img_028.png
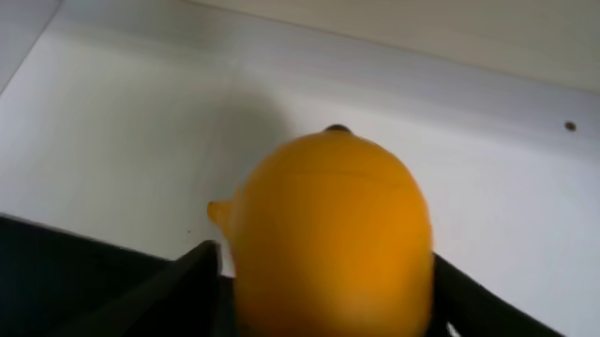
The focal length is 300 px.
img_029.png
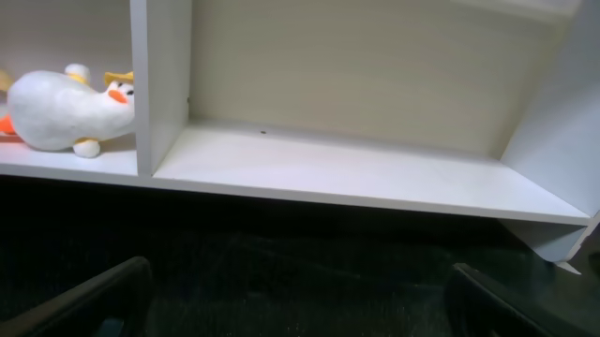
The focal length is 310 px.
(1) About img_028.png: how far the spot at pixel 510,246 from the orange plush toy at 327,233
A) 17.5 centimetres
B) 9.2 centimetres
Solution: A)
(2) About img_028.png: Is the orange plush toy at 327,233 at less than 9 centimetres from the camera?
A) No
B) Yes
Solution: B)
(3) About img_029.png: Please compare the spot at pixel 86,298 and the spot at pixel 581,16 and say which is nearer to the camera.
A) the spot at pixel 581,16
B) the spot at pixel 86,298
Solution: B)
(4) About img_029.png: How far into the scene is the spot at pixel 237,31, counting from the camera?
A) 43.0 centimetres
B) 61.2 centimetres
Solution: A)
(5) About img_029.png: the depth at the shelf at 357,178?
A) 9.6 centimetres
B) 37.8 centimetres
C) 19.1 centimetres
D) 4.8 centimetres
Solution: B)
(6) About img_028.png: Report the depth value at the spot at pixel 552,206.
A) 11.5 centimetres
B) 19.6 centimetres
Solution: B)
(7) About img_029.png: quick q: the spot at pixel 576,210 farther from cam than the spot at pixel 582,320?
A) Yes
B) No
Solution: A)
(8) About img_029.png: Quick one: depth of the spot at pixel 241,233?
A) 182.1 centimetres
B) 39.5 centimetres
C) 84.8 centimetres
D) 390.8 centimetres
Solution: B)
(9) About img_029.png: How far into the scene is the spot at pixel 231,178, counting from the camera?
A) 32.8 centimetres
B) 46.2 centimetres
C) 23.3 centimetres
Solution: A)
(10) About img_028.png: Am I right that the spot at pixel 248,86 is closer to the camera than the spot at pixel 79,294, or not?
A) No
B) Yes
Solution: A)
